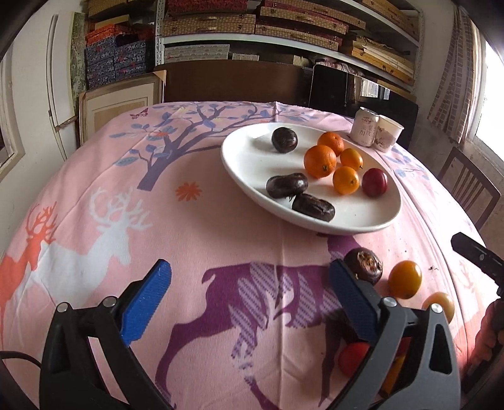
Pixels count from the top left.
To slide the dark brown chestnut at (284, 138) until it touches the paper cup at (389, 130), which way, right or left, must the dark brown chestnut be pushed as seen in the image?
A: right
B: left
A: right
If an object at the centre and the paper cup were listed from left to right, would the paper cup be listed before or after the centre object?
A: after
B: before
A: after
